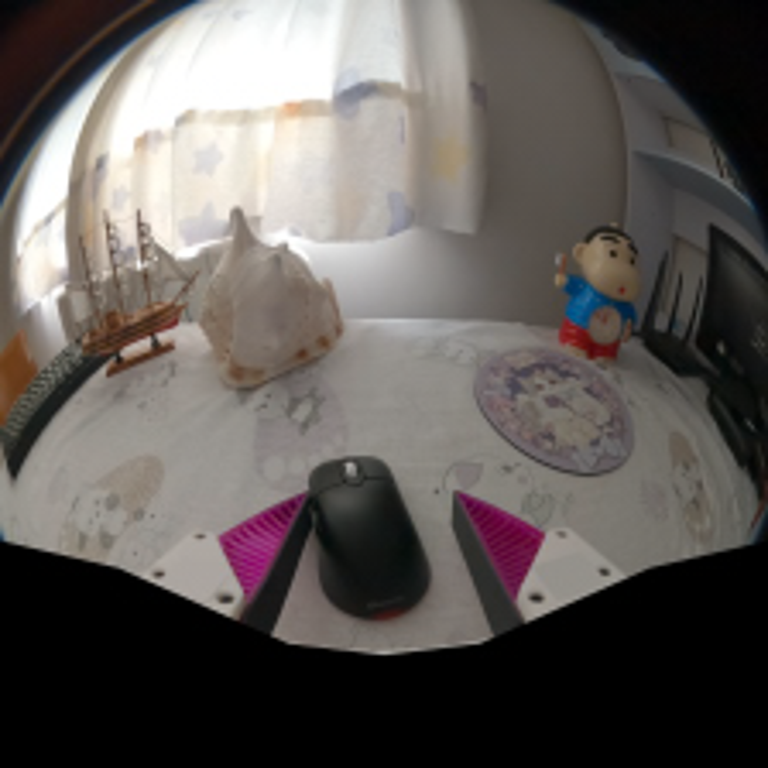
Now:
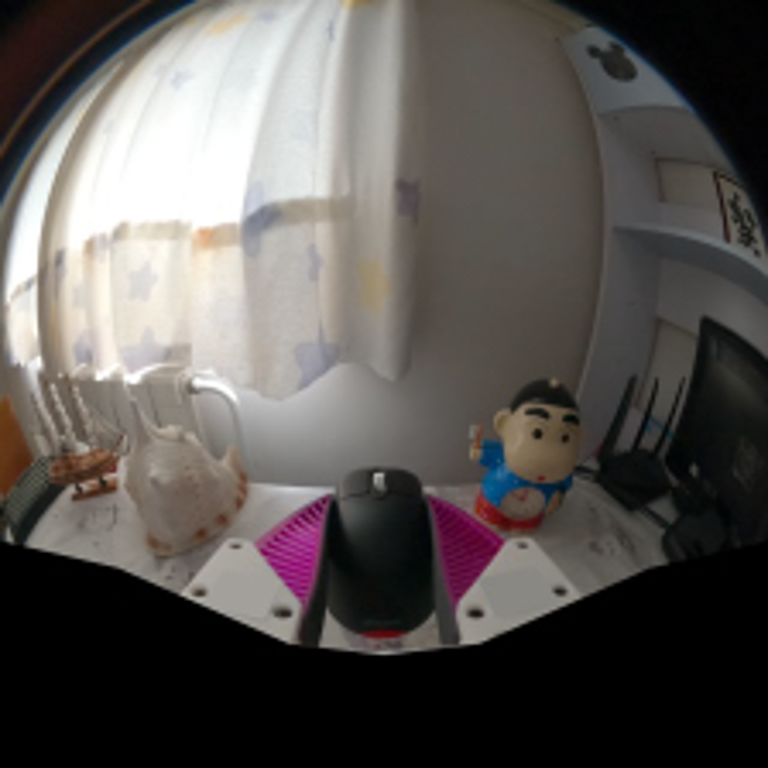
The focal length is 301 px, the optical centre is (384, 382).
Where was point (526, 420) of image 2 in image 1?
[602, 244]
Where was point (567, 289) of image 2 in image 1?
[602, 188]
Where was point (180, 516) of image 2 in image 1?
[287, 321]
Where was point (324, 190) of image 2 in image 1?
[404, 83]
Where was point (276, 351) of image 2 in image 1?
[371, 193]
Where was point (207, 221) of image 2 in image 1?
[293, 97]
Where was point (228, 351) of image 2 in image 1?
[310, 205]
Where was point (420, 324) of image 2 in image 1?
[486, 195]
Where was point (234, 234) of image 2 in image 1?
[322, 108]
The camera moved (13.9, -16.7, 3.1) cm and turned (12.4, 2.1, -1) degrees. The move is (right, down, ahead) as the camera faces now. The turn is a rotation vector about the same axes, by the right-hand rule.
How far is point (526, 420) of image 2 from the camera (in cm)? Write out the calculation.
Match in image 1: (602, 244)
Lens distortion: too large to triangulate
Depth ≈ 32.5 cm
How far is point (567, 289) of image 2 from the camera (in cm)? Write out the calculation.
Match in image 1: (602, 188)
Lens distortion: too large to triangulate
Depth ≈ 56.2 cm
